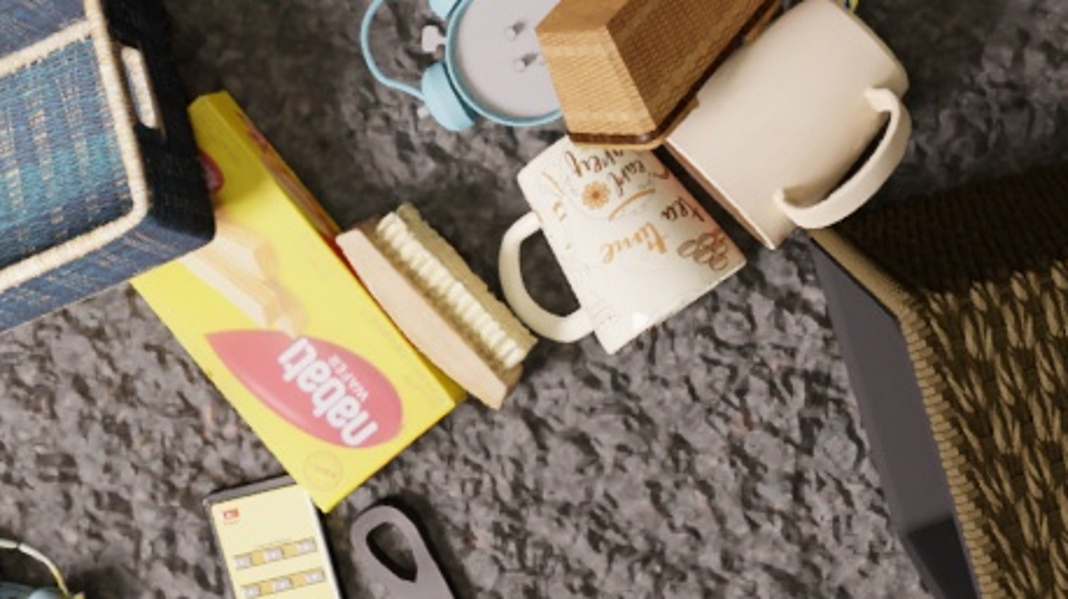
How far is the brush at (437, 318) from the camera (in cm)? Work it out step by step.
Edge pixels: (352, 227), (507, 395)
Real span across the view ≈ 11.4 cm
Apparent span = √((507 - 352)² + (395 - 227)²) = 229 px
Focal length ≈ 2140 px
Depth = focal length · real span / apparent span = 2140 · 11.4 / 229 = 106.5 cm
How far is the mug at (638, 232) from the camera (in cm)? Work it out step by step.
Edge pixels: (529, 161), (669, 318)
Real span across the view ≈ 10.3 cm
Apparent span = √((669 - 529)² + (318 - 161)²) = 210 px
Depth = focal length · real span / apparent span = 2140 · 10.3 / 210 = 105.0 cm
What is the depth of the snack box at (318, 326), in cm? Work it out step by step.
Edge pixels: (191, 104), (443, 419)
Real span across the view ≈ 20.3 cm
Apparent span = √((443 - 191)² + (419 - 104)²) = 403 px
Depth = focal length · real span / apparent span = 2140 · 20.3 / 403 = 107.8 cm
